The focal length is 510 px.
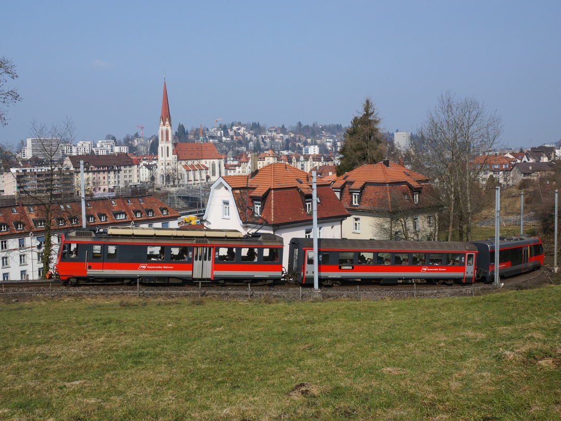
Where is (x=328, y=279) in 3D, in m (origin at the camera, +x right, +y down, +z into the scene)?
(2.58, 3.73, 27.71)

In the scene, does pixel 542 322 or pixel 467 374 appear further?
pixel 542 322

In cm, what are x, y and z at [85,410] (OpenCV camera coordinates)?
(-367, 378, 962)

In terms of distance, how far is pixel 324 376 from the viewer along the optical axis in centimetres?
1119

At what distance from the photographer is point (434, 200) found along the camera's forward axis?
4369 cm

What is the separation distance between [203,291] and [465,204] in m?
26.7

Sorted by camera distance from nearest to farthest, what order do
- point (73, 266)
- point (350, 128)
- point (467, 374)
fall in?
point (467, 374), point (73, 266), point (350, 128)

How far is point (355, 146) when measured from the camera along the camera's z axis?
206 ft

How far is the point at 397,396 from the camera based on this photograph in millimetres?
9606

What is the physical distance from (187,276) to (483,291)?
1515cm

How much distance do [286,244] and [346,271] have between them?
27.8 ft

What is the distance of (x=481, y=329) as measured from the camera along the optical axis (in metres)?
14.5

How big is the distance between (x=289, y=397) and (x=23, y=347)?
8348 millimetres

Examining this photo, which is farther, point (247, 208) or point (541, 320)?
point (247, 208)

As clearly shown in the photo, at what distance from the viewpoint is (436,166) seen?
1729 inches

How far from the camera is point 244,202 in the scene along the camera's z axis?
122 ft

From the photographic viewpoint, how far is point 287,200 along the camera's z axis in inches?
1436

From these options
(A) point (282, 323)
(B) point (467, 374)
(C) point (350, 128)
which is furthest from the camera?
(C) point (350, 128)

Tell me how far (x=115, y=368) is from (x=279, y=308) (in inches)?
335

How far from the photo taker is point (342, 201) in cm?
4674

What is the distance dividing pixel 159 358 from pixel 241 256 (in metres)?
13.4

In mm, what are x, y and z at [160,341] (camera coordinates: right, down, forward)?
(-3444, 3768, 14671)

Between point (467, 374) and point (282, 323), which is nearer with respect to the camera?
point (467, 374)
